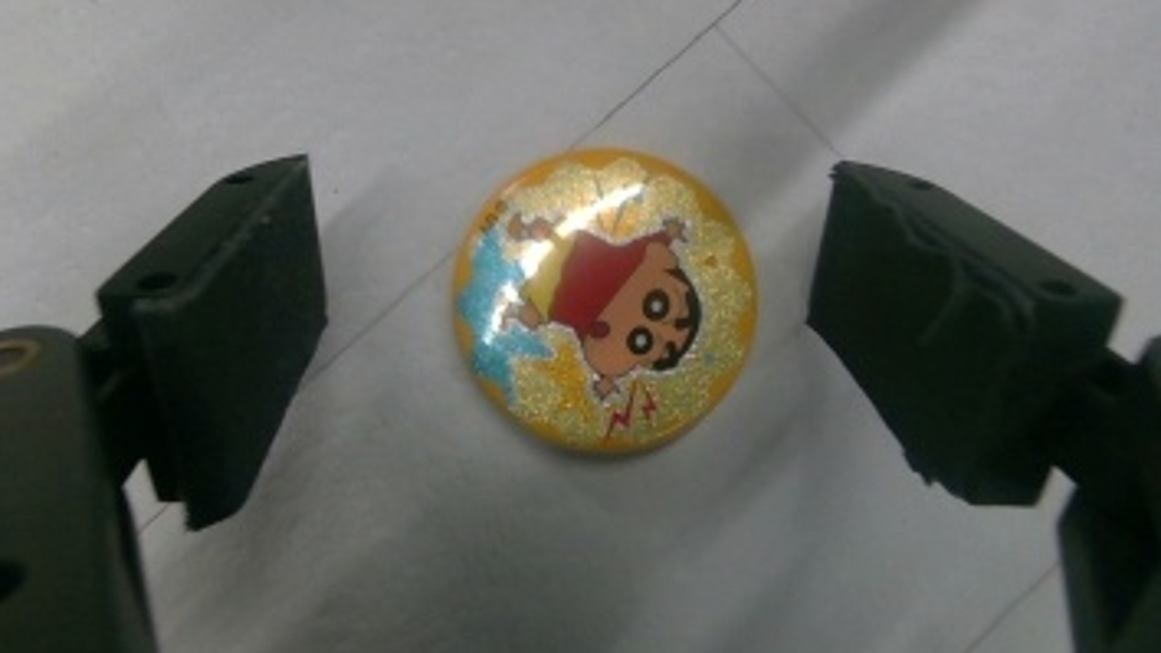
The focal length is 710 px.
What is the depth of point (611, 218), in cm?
10.3
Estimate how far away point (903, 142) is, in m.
0.109
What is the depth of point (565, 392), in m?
0.101
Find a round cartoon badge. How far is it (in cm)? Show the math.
Location: (605, 283)
Endpoints: (606, 152), (606, 451)
Apparent span = 451 - 152 = 299 px
Physical span ≈ 4.3 cm
Depth = focal length · physical span / apparent span = 710 · 4.3 / 299 = 10.2 cm
